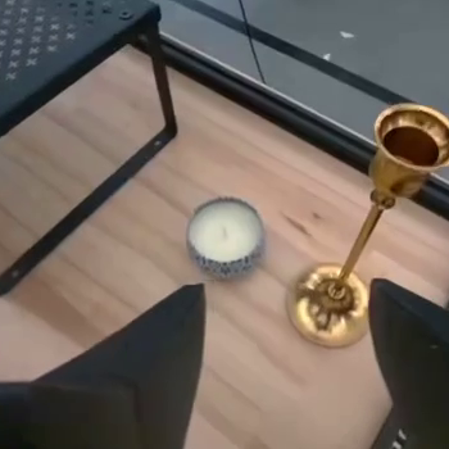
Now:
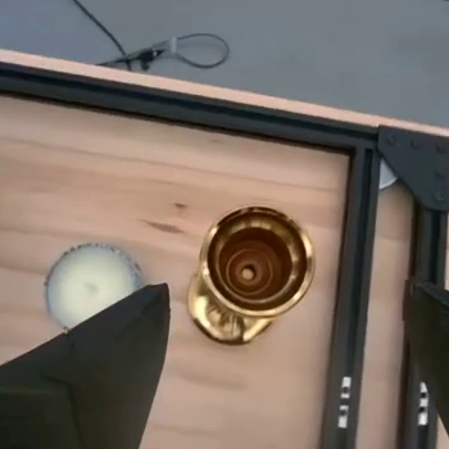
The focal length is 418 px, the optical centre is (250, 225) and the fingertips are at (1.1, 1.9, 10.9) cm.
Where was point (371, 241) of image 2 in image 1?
out of view
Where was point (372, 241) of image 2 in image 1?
out of view
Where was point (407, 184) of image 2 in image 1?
out of view
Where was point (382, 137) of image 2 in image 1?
out of view
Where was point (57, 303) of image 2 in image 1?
[195, 235]
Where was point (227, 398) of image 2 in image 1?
[288, 385]
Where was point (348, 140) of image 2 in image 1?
out of view
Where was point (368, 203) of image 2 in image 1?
out of view
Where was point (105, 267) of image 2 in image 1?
[241, 224]
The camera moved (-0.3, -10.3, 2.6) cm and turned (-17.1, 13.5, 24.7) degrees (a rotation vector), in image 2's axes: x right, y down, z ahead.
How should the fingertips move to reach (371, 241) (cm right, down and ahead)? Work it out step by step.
In image 1: out of view, so can't triangulate
Depth by eye ≈ 30.5 cm
Right of the camera = (x − centre x) × depth ÷ focal length = (371 − 250) × 30.5 ÷ 418 = 8.8 cm
Down from the camera = (y − centre y) × depth ÷ focal length = (241 − 225) × 30.5 ÷ 418 = 1.2 cm
From the fingertips = (right, down, depth) − fingertips = (8.8, 1.2, 30.5) − (1.1, 1.9, 10.9) = (7.7, -0.7, 19.6) cm
If I closed now, would that point be between the fingertips? no
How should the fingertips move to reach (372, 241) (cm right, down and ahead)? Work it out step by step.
In image 1: out of view, so can't triangulate
Depth by eye ≈ 30.5 cm
Right of the camera = (x − centre x) × depth ÷ focal length = (372 − 250) × 30.5 ÷ 418 = 8.9 cm
Down from the camera = (y − centre y) × depth ÷ focal length = (241 − 225) × 30.5 ÷ 418 = 1.2 cm
From the fingertips = (right, down, depth) − fingertips = (8.9, 1.2, 30.5) − (1.1, 1.9, 10.9) = (7.8, -0.7, 19.6) cm
If I closed now, would that point be between the fingertips? no
